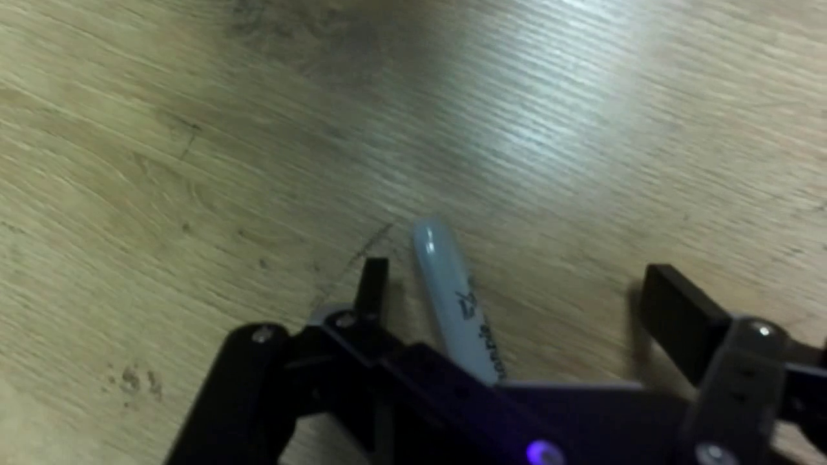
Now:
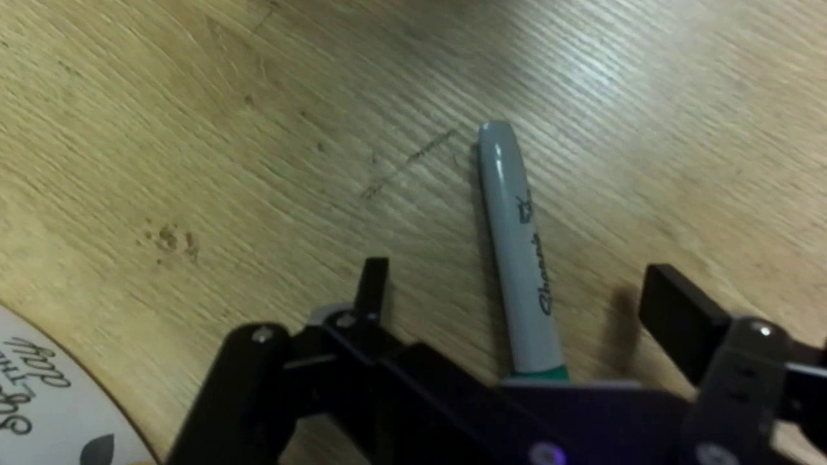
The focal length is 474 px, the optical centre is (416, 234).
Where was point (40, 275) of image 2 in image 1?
[17, 436]
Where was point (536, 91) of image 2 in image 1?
[466, 169]
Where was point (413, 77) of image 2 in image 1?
[342, 177]
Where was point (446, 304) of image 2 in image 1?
hidden
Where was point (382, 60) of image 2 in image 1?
[309, 165]
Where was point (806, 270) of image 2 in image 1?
[774, 308]
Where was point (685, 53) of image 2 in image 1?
[610, 103]
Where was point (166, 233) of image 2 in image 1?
[128, 375]
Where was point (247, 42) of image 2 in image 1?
[176, 170]
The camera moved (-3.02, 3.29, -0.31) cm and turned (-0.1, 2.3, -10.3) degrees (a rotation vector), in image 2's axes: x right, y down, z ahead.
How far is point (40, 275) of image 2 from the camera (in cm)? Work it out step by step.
Same point in image 1: (17, 436)
Lens distortion: small
With the camera's turn undone = (17, 436) rotated by (0.1, -2.3, 10.3) degrees = (-48, 363)
Disparity in x = -48 − 40 = -88 px
Pixels from centre = -48 − 416 = -464 px
Depth = (focal length × move right − pixels from centre × move ahead) / disparity = (474 × (-3.02) − (-464) × (-0.31)) / (-88) = (-1431.48 − 143.84) / (-88) = -1575.32 / (-88) = 17.9 cm
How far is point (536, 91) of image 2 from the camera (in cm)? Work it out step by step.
Same point in image 1: (466, 169)
Lens distortion: small
With the camera's turn undone = (466, 169) rotated by (0.1, -2.3, 10.3) degrees = (458, 177)
Disparity in y = 177 − 91 = 86 px
Pixels from centre = 177 − 234 = -57 px
Depth = (focal length × move down − pixels from centre × move ahead) / disparity = (474 × 3.29 − (-57) × (-0.31)) / 86 = (1559.46 − 17.67) / 86 = 1541.79 / 86 = 17.9 cm
